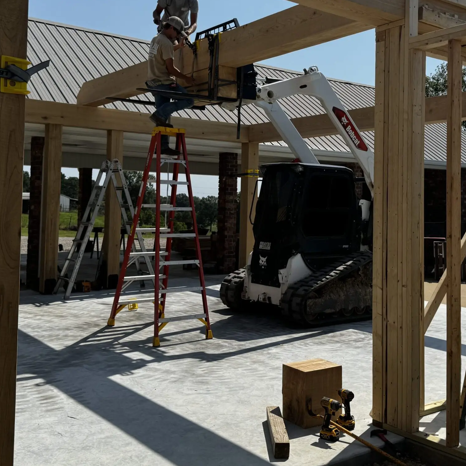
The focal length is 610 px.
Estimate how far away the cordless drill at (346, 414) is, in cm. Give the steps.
Endpoints: (346, 389), (346, 428)
Actual size ≈ 28.4 cm
Apparent size = 428 - 389 = 39 px
Depth = focal length · actual size / apparent size = 610 · 28.4 / 39 = 444.2 cm
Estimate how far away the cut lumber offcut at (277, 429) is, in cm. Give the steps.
Endpoints: (273, 406), (283, 459)
Actual size ≈ 35.5 cm
Apparent size = √((283 - 273)² + (459 - 406)²) = 54 px
Depth = focal length · actual size / apparent size = 610 · 35.5 / 54 = 401.0 cm
